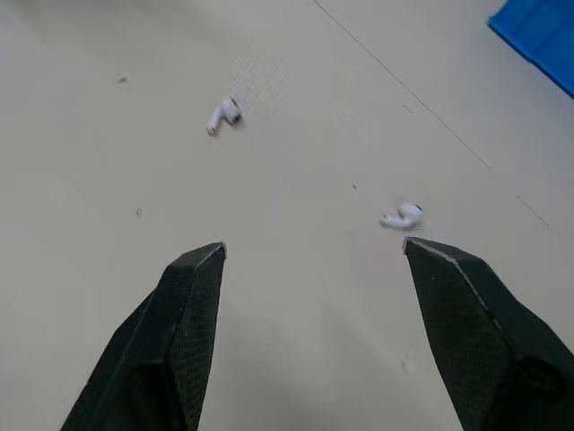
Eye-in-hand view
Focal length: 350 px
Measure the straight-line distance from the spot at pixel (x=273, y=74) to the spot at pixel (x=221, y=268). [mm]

around 231 millimeters

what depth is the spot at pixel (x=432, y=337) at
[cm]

around 8.4 centimeters

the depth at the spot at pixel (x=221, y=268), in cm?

around 9.8 centimeters

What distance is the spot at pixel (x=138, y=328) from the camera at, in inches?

around 2.5 inches

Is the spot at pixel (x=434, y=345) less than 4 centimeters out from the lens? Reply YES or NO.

NO

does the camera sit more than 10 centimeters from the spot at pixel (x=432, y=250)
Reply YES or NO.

NO

